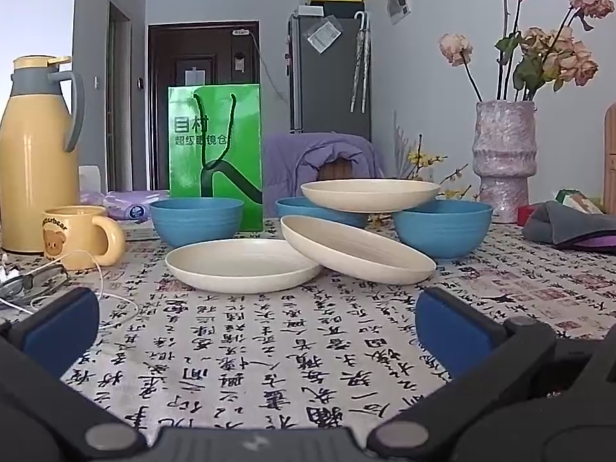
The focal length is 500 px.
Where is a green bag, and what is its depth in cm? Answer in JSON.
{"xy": [214, 124], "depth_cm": 89.5}
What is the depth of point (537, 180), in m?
1.34
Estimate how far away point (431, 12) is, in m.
2.17
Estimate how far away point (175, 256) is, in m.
0.60
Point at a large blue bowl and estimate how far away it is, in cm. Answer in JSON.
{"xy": [439, 229], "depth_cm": 60.1}
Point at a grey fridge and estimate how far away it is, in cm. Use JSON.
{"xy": [321, 78], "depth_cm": 345.4}
